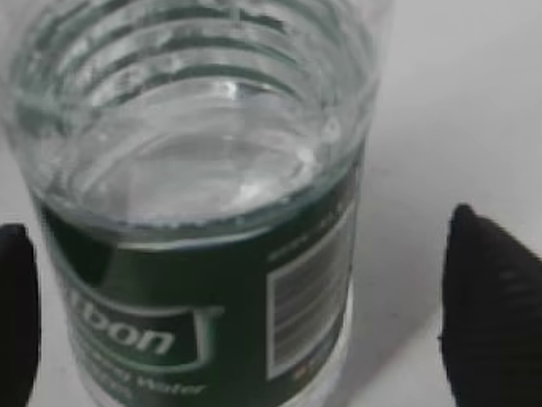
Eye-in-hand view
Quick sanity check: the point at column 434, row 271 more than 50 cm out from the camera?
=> No.
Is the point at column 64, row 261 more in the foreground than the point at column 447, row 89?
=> Yes.
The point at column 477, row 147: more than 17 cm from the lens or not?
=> Yes.
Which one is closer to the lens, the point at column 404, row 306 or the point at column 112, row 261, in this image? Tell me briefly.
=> The point at column 112, row 261 is closer to the camera.
